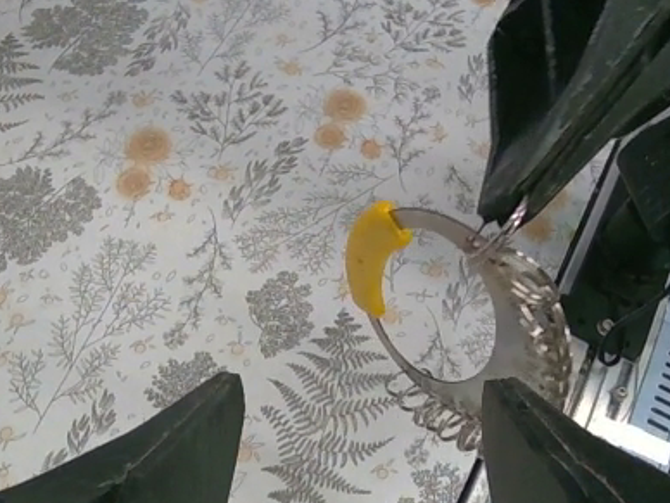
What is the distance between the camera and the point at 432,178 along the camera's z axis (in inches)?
23.88

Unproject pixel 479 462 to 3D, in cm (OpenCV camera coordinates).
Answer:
(10.6, 15.5, 47.9)

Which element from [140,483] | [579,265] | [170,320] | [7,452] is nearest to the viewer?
[140,483]

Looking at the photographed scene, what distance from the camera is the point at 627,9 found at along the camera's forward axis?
16.9 centimetres

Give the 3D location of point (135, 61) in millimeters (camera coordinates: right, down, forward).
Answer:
(-186, -177, 658)

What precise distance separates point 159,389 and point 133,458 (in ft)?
1.375

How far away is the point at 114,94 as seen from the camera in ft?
2.087

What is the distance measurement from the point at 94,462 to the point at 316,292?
44.9cm

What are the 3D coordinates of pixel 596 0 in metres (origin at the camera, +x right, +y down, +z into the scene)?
(0.078, -0.075, 0.202)

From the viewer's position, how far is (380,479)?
1.536 feet

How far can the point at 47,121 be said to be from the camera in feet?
2.019

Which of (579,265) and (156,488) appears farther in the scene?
(579,265)

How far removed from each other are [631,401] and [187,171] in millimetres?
414

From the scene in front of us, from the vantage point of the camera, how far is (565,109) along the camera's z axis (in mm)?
173

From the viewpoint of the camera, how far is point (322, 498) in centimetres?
45.9

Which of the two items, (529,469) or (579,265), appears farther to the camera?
(579,265)

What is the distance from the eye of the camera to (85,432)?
47.6 centimetres

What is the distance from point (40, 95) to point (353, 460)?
0.429 m

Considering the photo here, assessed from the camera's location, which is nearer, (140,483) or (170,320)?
(140,483)

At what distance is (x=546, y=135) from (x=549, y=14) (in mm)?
48

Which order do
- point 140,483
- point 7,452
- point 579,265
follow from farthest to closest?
point 579,265, point 7,452, point 140,483

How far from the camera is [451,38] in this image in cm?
70.0

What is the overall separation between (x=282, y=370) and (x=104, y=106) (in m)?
0.302
